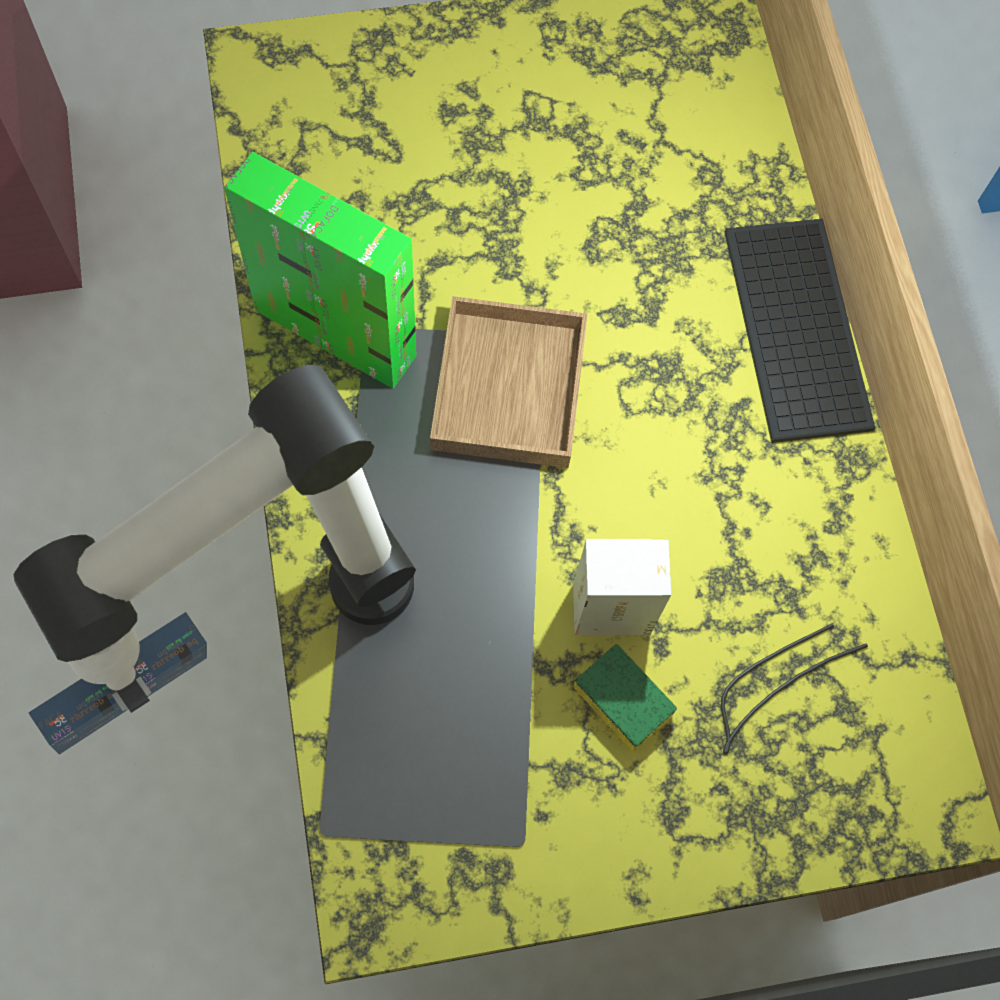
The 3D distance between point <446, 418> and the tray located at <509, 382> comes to 0.09 m.
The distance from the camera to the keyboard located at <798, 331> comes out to 1.79 m.
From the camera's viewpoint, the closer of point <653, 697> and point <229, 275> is point <653, 697>.
